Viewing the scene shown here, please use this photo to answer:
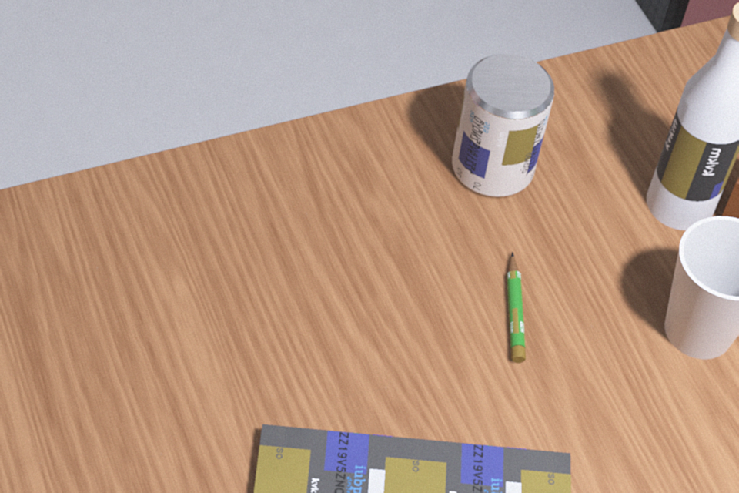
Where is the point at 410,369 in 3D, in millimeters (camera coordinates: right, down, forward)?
(33, 98, 1204)

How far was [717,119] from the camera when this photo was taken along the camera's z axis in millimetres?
1200

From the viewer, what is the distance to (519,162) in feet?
4.201

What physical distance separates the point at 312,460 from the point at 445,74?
158.1 cm

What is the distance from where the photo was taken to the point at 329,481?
3.683 feet

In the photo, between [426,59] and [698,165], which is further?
[426,59]

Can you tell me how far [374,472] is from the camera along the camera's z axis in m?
1.130

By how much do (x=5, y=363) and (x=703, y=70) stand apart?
0.600 metres

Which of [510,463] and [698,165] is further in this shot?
[698,165]

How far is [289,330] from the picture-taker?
1217 millimetres

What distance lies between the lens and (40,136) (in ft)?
8.133

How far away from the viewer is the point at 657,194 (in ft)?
4.270

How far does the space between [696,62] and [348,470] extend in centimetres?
56.7

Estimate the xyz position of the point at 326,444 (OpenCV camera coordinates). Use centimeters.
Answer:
(-3.2, 15.1, 114.1)

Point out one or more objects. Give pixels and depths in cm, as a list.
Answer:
- marker (516, 313): 123.0 cm
- cup (694, 304): 117.1 cm

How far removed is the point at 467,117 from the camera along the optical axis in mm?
1263

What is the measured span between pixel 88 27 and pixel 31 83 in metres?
0.161

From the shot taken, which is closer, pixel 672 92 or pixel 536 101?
pixel 536 101
